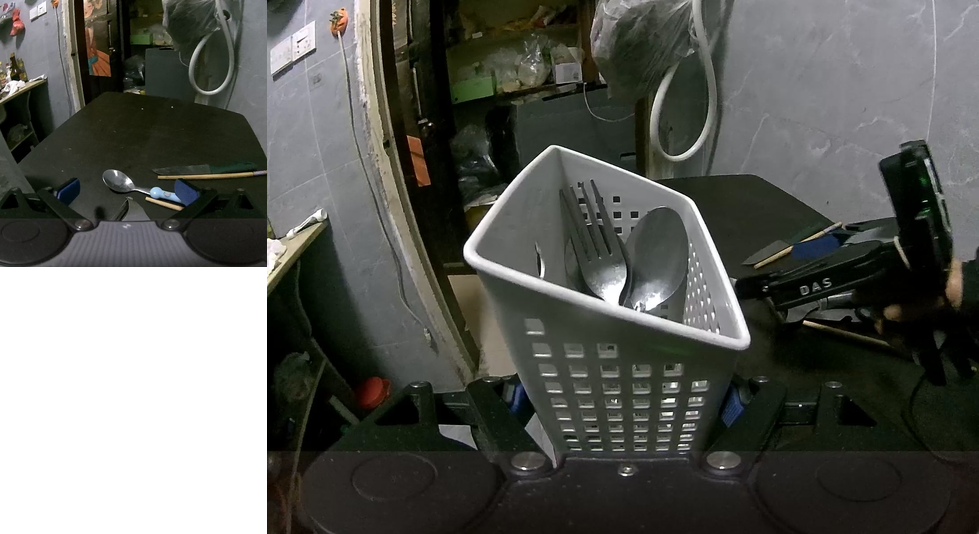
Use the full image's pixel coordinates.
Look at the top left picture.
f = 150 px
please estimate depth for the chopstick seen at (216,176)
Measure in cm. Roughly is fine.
about 20cm
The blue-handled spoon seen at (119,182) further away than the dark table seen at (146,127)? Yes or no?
no
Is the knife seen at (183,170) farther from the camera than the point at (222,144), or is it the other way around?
the point at (222,144)
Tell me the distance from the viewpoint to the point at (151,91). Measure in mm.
about 1138mm
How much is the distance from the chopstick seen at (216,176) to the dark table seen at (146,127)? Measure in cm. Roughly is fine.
about 18cm
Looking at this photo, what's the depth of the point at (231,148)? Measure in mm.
about 264mm
